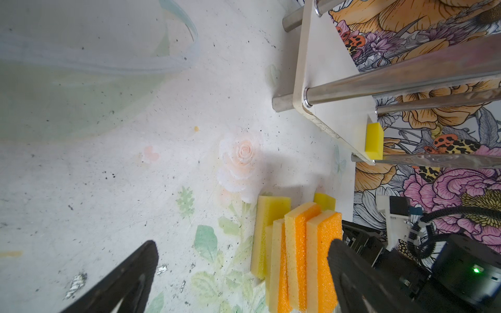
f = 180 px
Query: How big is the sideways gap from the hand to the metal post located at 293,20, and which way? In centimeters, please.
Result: right by 9.1 cm
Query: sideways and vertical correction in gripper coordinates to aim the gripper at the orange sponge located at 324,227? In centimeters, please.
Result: right by 9.7 cm, down by 8.8 cm
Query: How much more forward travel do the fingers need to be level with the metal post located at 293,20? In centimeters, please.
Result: 34.0 cm
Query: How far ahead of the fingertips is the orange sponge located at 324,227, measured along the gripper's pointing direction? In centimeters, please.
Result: 9.1 cm
